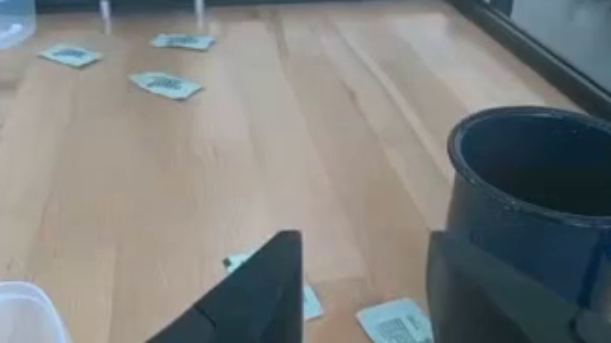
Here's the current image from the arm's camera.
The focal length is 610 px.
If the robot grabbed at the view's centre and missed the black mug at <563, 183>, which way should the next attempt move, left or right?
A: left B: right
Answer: B
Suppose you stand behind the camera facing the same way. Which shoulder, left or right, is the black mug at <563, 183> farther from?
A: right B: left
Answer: B
